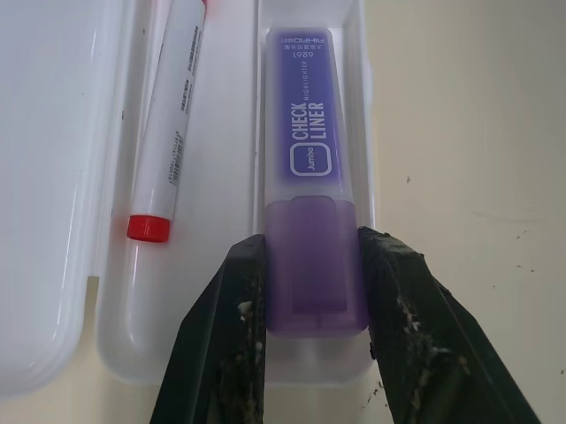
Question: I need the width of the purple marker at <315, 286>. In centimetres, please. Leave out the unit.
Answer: 2.3

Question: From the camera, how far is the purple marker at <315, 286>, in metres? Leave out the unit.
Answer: 0.083

